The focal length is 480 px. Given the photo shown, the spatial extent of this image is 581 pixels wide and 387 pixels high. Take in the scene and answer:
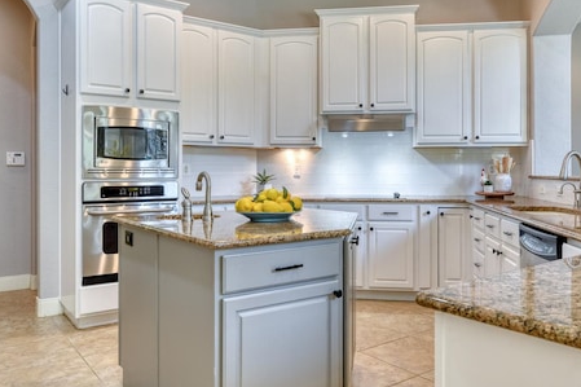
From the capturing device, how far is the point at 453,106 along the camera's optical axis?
433 centimetres

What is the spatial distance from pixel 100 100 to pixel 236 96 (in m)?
1.31

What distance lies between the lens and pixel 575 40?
551 cm

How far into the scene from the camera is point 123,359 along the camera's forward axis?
99.3 inches

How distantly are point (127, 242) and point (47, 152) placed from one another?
1.81m

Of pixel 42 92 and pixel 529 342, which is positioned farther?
pixel 42 92

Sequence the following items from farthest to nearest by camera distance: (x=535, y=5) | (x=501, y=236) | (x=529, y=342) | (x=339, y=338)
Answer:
(x=535, y=5) → (x=501, y=236) → (x=339, y=338) → (x=529, y=342)

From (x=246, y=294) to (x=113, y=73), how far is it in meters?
2.44

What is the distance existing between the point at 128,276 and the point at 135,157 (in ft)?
4.80

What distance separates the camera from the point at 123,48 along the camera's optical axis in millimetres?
3593

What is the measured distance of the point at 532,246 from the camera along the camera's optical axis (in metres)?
2.60

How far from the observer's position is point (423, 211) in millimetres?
4152

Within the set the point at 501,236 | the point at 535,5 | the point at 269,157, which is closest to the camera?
the point at 501,236

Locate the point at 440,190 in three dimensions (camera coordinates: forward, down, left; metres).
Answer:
(4.70, -0.03, -1.46)

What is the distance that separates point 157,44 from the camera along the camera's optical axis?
12.3 feet

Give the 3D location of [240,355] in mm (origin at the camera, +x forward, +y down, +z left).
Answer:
(1800, 586, 184)

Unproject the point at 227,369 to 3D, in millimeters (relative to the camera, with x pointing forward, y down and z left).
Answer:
(1772, 627, 227)

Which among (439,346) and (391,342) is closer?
(439,346)

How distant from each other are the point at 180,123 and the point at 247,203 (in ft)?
6.04

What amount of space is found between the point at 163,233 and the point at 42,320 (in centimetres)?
233

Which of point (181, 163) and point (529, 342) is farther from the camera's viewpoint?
point (181, 163)

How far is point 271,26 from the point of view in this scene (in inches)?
191

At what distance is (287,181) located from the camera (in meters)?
4.92
